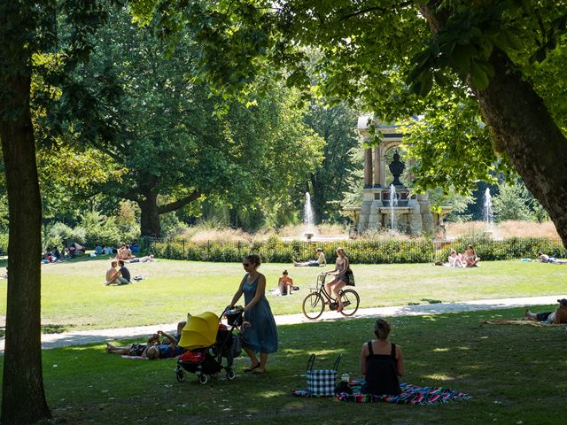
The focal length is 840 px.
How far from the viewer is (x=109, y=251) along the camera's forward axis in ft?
173

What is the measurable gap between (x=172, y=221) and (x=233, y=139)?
22.2m

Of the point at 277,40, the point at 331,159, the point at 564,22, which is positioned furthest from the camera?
the point at 331,159

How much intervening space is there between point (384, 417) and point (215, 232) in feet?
129

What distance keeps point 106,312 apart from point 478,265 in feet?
59.8

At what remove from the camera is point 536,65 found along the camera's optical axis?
519 inches

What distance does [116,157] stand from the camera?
49.8 metres

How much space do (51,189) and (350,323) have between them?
58.0ft

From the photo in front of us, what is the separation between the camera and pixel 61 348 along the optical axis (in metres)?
15.9

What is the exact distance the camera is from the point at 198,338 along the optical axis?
36.2ft

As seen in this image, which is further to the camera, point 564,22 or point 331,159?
point 331,159

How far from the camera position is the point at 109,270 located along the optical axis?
3146 centimetres

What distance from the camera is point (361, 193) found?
7067 cm

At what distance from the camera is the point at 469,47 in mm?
5175

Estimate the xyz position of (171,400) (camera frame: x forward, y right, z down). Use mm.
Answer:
(9949, -1331, 2235)

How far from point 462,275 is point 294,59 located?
54.7 feet

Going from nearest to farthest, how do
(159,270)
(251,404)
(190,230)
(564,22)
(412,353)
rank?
1. (564,22)
2. (251,404)
3. (412,353)
4. (159,270)
5. (190,230)

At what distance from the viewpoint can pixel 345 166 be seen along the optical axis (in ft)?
252

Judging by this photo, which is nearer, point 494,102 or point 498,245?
point 494,102

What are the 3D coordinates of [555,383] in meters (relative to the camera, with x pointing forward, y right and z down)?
(10.15, 3.26, 2.06)

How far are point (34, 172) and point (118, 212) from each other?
51815mm

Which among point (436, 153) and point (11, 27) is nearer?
point (11, 27)

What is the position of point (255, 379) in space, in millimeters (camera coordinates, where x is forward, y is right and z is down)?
(11285, -375, 2245)
